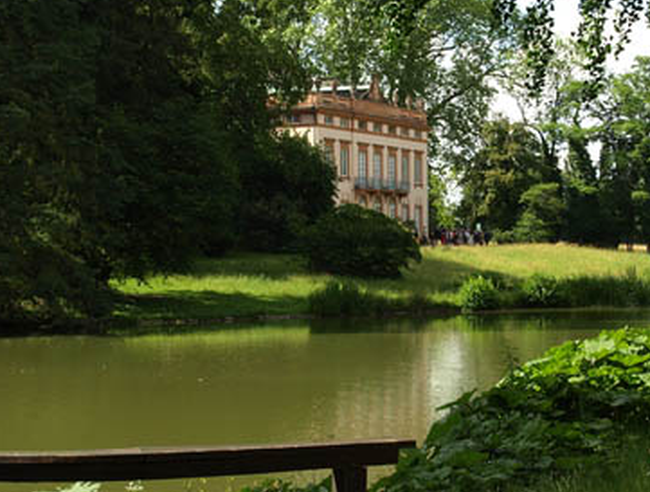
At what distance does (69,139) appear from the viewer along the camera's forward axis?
33.3m

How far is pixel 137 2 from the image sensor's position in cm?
4081

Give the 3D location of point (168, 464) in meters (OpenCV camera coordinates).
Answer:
(-0.60, 0.83, 4.74)

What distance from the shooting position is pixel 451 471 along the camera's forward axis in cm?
919

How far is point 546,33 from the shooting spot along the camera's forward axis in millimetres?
11776

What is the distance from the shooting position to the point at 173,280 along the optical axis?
4521 centimetres

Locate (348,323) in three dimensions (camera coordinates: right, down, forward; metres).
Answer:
(0.69, 2.28, 36.48)

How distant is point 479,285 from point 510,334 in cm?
1060

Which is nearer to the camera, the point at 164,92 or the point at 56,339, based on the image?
the point at 56,339

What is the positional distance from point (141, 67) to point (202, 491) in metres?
31.2

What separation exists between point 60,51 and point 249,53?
41.6ft

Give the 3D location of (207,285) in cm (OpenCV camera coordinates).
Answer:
(-408, 139, 4363)

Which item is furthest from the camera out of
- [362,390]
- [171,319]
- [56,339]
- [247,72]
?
[247,72]

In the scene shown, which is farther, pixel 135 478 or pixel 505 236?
pixel 505 236

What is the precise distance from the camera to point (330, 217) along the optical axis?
48797 mm

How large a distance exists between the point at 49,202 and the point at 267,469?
29296 mm

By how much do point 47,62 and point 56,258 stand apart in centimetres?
523

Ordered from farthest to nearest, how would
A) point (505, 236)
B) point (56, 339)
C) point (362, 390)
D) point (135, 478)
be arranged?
point (505, 236) > point (56, 339) > point (362, 390) > point (135, 478)

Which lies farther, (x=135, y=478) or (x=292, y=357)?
(x=292, y=357)

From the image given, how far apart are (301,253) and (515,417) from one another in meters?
38.2

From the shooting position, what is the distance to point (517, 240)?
77.1 meters

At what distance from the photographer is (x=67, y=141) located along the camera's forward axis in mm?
33291

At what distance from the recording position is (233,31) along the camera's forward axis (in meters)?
44.3
